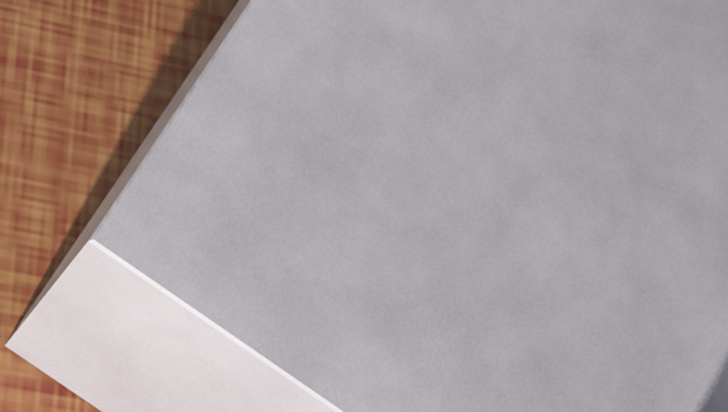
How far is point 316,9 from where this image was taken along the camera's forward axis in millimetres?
594

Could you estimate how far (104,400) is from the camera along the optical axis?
1.964 feet

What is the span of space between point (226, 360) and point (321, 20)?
0.103 metres

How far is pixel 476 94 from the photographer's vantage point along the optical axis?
1.987 feet

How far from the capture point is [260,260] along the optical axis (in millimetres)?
555

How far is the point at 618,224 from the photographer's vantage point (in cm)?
60.8

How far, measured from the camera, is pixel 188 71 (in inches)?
26.10

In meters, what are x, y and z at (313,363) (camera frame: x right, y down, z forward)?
(-0.013, 0.040, 0.549)

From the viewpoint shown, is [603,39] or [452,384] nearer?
[452,384]

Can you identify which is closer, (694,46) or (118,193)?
(118,193)

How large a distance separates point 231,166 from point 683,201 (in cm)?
14.0

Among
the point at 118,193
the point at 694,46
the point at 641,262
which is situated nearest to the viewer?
the point at 118,193

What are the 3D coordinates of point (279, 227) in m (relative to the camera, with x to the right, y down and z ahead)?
(-0.022, 0.005, 0.561)

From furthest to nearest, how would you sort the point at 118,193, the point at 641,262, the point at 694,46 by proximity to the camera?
the point at 694,46
the point at 641,262
the point at 118,193

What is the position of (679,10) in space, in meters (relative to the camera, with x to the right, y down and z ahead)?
(0.095, -0.059, 0.651)

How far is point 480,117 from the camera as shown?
603mm

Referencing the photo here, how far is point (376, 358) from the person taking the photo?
1.829 ft

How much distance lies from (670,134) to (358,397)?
0.140 meters

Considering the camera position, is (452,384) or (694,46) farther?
(694,46)

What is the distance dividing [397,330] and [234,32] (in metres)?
0.092

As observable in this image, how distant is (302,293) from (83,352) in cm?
6.8

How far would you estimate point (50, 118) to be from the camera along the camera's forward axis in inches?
25.05
